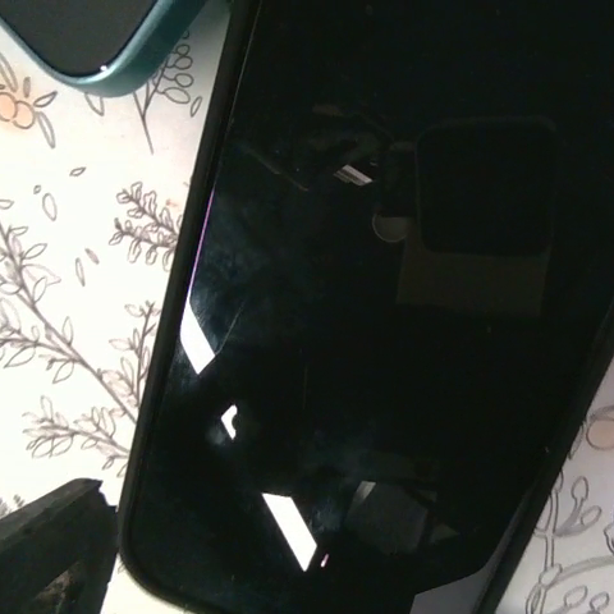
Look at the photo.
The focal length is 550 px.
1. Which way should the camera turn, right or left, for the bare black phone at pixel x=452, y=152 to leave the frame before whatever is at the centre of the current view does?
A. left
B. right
A. left
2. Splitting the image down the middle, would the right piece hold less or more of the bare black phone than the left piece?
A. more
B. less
A. more
